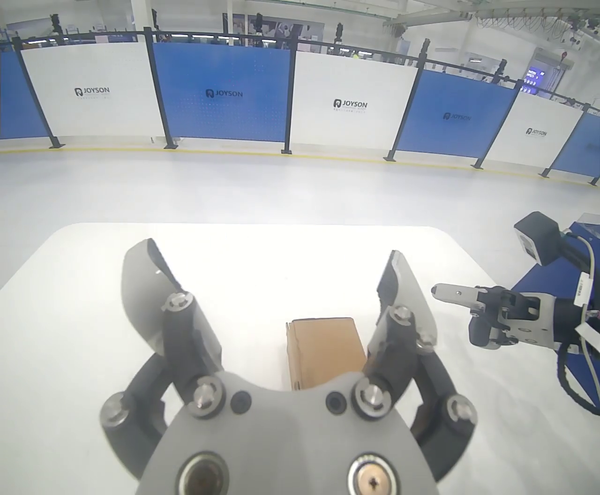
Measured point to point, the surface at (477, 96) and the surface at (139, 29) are 4014 mm apart.
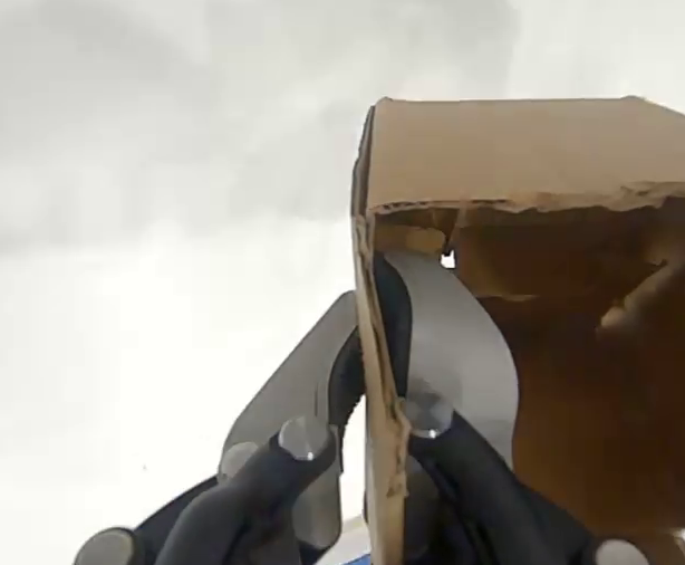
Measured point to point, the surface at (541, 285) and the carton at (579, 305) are 14 mm apart.
